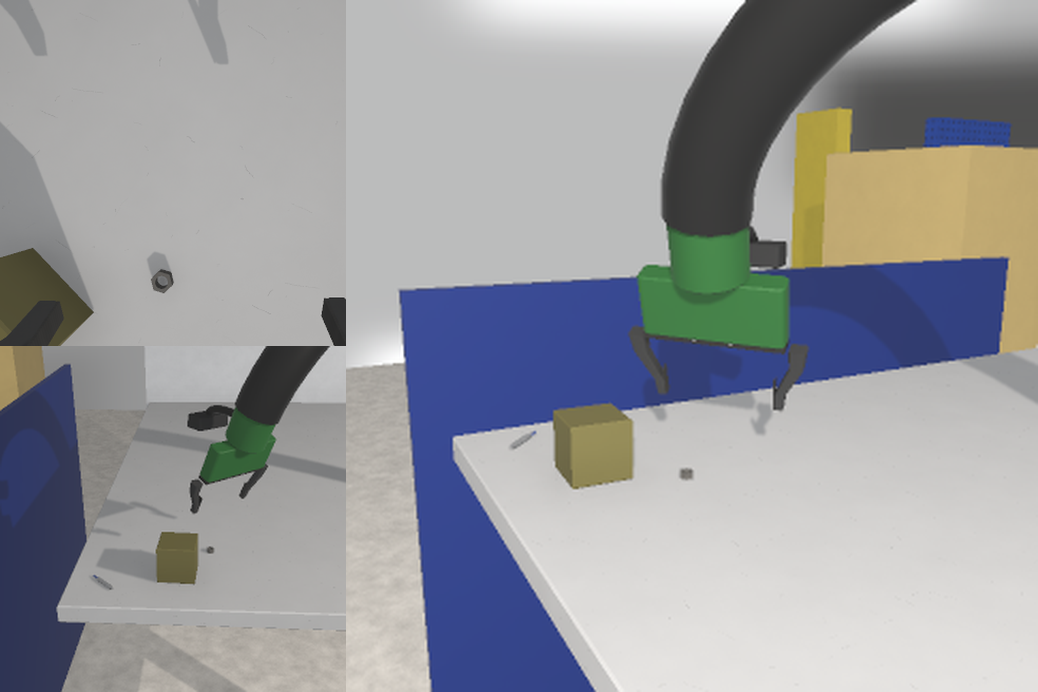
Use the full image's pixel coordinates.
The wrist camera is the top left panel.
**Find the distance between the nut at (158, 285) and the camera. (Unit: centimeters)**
20.2 centimeters.

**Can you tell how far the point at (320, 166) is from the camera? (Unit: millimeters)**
189 millimeters.

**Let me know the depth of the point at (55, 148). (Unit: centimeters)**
22.4 centimeters.

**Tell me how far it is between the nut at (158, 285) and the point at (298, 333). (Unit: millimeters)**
99 millimeters.

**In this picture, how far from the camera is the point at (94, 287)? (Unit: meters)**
0.213 meters.

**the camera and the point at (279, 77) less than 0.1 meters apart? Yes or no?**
No.

